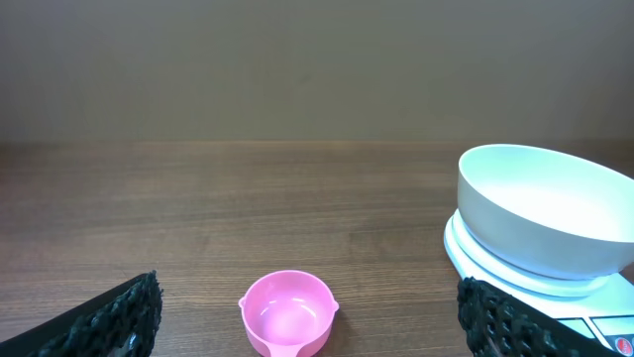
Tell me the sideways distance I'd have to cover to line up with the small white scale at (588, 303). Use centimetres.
right by 23.6

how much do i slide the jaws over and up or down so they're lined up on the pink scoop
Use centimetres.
left by 2.4, then down by 15.4

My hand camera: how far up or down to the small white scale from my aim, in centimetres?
down by 14.7

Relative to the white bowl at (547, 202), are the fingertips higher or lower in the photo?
Lower

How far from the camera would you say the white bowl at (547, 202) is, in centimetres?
36.1

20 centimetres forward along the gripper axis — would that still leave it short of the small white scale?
No

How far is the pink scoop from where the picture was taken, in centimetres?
28.3

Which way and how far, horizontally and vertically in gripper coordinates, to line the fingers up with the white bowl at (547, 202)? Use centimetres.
right by 26.0, then down by 11.1

